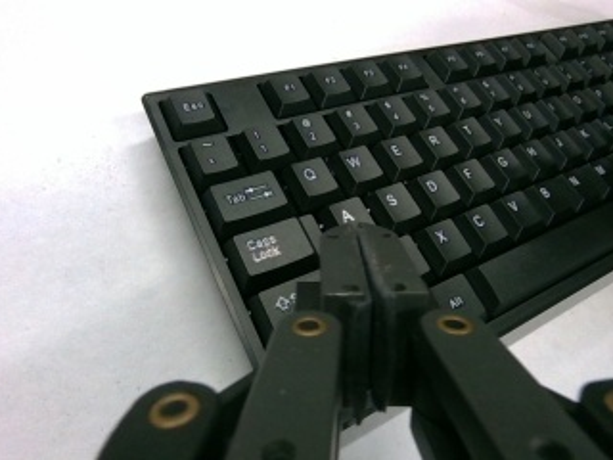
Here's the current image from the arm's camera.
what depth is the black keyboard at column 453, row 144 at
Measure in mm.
164 millimetres
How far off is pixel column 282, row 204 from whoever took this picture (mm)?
135 millimetres
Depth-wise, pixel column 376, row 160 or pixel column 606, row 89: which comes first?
pixel column 376, row 160
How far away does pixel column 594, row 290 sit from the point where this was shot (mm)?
167 millimetres
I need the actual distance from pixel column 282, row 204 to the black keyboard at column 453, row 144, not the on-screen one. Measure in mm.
77 millimetres
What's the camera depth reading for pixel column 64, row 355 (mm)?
119 millimetres
